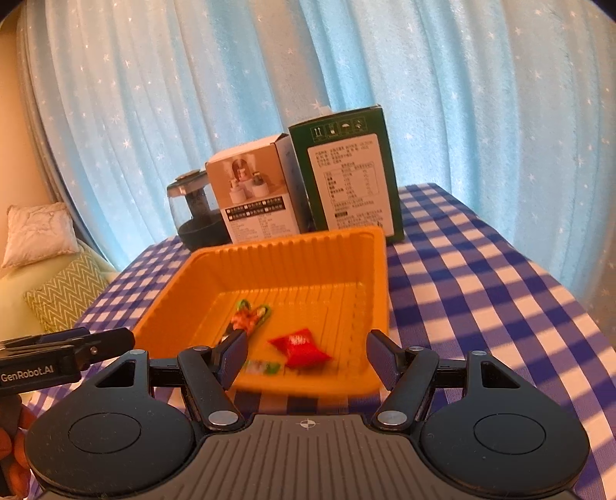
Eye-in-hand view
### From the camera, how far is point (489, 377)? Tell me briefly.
Looking through the camera, point (489, 377) is about 72 millimetres away.

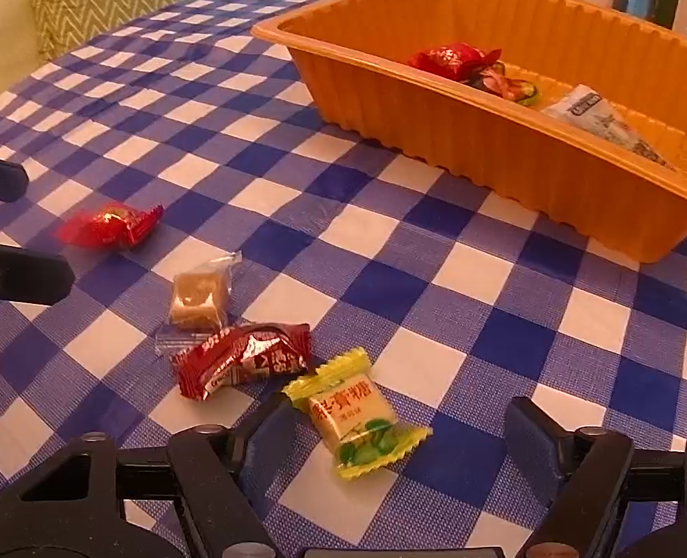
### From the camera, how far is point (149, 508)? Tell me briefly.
Looking through the camera, point (149, 508) is about 130 millimetres away.

